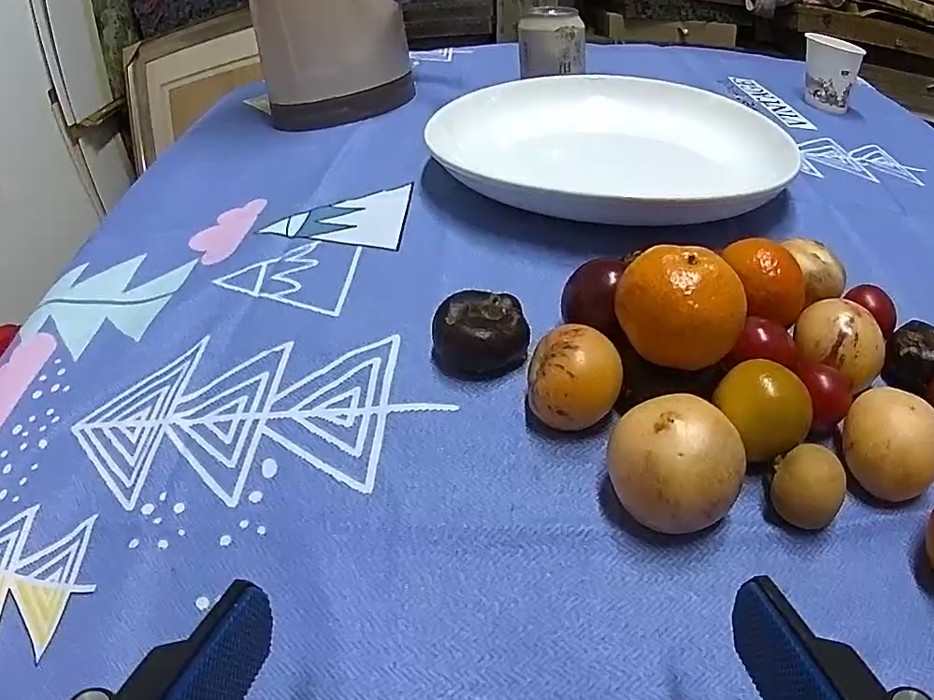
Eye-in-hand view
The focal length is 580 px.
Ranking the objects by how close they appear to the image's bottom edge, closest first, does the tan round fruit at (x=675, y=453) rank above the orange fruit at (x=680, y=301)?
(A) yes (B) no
(A)
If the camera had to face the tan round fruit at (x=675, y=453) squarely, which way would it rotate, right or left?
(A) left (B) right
(B)
